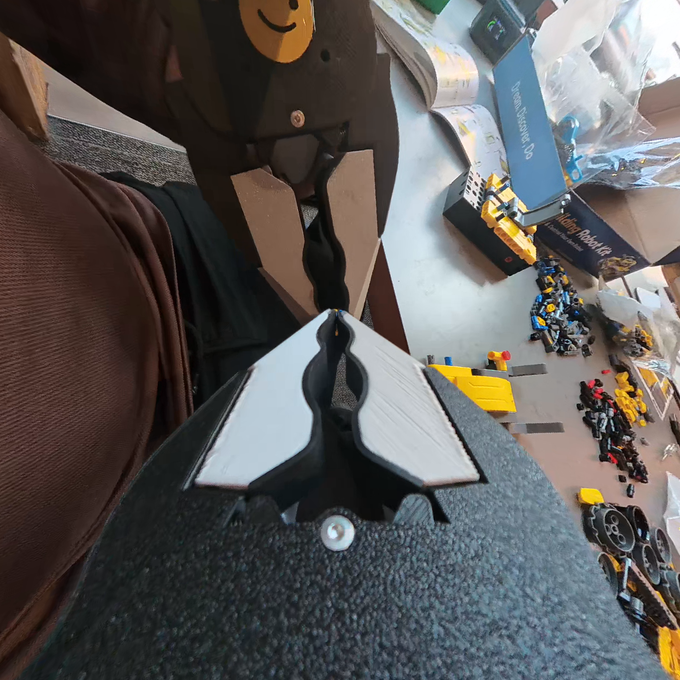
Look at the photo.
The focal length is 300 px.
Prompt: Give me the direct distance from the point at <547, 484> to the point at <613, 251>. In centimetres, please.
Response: 49.0 centimetres.

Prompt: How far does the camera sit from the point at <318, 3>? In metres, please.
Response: 0.107 metres.

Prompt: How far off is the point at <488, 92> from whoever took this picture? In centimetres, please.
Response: 46.5 centimetres.

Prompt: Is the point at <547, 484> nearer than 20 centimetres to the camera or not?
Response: Yes.

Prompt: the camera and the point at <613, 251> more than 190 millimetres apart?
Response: Yes.

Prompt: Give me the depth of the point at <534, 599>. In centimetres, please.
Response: 4.3 centimetres.

